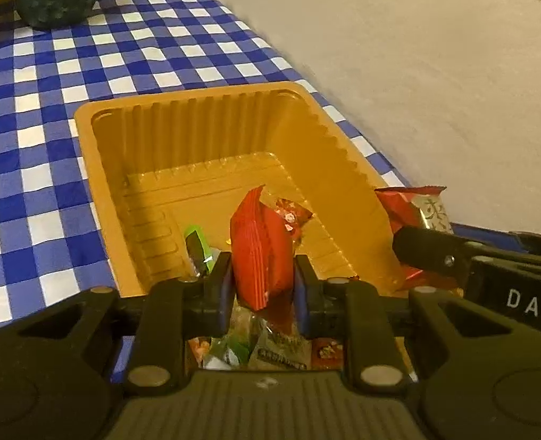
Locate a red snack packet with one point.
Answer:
[262, 256]

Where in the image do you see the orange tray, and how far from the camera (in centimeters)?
(192, 127), 33.3 centimeters

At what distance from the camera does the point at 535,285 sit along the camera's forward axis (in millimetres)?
102

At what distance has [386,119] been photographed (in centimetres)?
42.0

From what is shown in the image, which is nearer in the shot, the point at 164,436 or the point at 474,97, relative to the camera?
the point at 164,436

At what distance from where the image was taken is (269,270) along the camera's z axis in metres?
0.13

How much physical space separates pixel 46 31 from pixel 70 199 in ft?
0.98

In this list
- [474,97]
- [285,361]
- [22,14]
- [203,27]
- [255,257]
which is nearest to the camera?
[255,257]

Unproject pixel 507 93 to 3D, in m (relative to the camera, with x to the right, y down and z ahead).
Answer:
(0.212, -0.105, 0.294)

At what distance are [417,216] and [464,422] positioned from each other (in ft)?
0.51

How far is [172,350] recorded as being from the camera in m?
0.07

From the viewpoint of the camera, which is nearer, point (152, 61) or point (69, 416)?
point (69, 416)

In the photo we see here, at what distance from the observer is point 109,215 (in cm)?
22.7

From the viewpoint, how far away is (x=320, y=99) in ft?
1.54

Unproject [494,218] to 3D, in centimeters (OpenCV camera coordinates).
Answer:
(22.0, 0.5, 34.6)

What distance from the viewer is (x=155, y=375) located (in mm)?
64

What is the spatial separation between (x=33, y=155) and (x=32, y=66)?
15.0 cm

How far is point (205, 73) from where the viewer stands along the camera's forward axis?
450 mm

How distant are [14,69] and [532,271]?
1.642 ft
